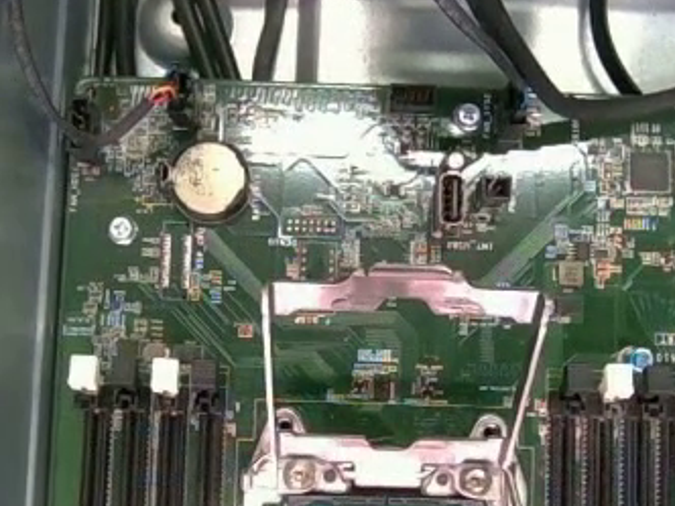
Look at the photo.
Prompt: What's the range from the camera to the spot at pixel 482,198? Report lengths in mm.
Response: roughly 221 mm

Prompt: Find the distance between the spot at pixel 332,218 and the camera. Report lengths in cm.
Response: roughly 22.6 cm

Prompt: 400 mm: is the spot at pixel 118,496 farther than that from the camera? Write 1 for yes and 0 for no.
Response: 0

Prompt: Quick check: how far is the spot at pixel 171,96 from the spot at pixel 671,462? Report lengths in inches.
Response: roughly 6.4 in

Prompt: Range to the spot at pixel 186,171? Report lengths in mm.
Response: roughly 222 mm

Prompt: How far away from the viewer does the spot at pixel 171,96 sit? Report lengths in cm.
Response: roughly 21.3 cm

